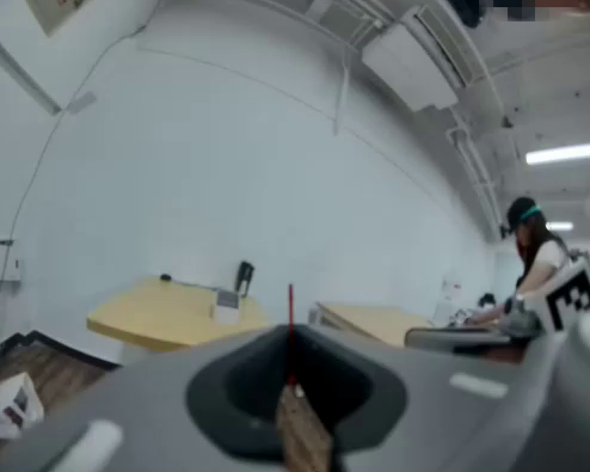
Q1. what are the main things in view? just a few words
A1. yellow tables, a phone, a woman, ceiling lights, a white wall

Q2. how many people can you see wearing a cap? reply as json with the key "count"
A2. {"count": 1}

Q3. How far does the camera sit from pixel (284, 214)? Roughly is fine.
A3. Depth: 111 centimeters.

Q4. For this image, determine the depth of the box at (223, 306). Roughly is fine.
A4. The box at (223, 306) sits about 56 centimeters away.

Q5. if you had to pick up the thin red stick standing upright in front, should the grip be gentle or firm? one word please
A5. gentle

